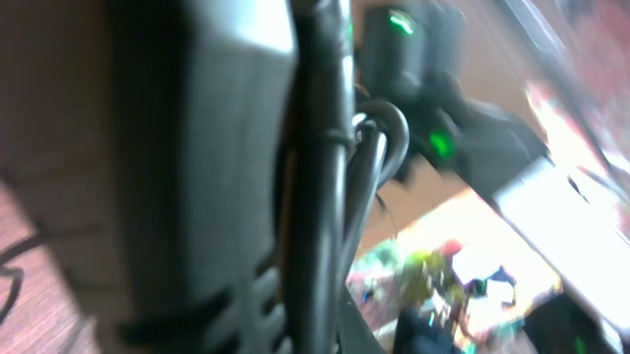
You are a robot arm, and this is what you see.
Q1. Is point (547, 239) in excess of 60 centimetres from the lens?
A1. Nope.

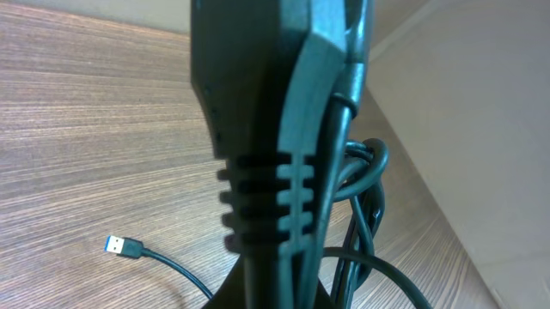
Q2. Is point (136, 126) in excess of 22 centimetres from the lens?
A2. Yep.

